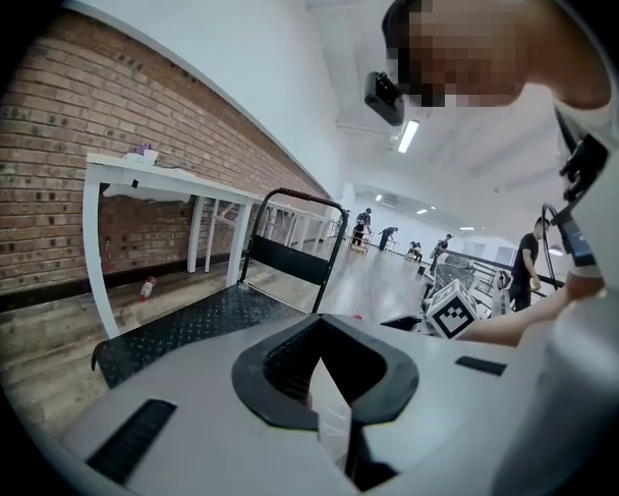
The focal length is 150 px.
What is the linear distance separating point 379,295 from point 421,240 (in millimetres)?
4652

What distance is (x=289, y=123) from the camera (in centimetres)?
146.6

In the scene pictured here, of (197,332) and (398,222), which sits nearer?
(197,332)

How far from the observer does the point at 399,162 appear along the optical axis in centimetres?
366.6

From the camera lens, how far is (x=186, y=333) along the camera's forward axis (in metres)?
0.482

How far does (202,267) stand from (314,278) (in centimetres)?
114.5

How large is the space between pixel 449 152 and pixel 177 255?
530.7 cm

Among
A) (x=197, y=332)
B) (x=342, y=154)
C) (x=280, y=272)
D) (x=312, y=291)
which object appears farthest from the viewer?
(x=342, y=154)

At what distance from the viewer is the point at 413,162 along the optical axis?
11.540 ft

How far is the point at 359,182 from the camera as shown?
4.168 m

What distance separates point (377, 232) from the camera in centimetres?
554.8

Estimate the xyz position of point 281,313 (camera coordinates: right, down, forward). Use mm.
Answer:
(-157, 362, 819)

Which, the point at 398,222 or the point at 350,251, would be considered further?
the point at 398,222

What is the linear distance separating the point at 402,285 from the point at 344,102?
3706mm

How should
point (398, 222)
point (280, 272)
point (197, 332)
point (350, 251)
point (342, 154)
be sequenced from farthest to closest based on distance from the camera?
point (398, 222) → point (350, 251) → point (342, 154) → point (280, 272) → point (197, 332)

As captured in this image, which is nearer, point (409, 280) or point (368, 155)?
point (409, 280)

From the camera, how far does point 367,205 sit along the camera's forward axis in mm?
5372

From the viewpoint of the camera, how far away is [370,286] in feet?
6.968

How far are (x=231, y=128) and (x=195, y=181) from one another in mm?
952

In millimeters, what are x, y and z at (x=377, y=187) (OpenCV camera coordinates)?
(1948, -1736, 4025)

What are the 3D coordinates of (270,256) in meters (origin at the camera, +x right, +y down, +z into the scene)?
(-0.219, 0.046, 0.850)

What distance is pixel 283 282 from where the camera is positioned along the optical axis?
1553mm

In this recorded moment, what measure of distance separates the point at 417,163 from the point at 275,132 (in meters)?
4.251
